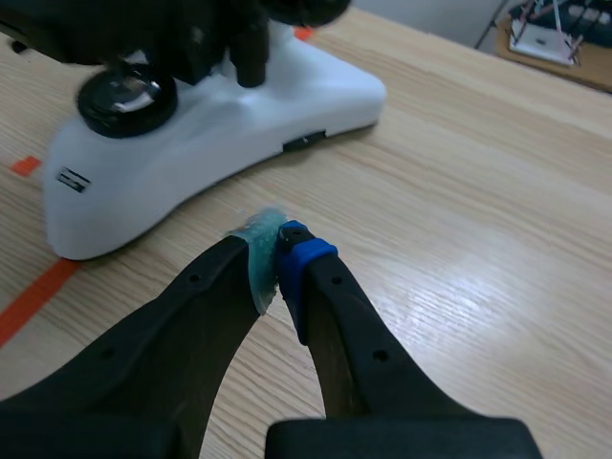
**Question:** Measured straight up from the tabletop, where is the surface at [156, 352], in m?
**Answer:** 0.184

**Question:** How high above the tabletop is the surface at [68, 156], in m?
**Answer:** 0.061

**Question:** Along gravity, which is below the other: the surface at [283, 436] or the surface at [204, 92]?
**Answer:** surface at [204, 92]

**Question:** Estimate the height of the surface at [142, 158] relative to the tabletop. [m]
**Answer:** 0.066

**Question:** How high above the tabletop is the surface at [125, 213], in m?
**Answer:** 0.041

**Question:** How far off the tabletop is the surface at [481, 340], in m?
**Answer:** 0.000

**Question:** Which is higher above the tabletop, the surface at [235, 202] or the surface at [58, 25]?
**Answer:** surface at [58, 25]

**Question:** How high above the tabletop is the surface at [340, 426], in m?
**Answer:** 0.207

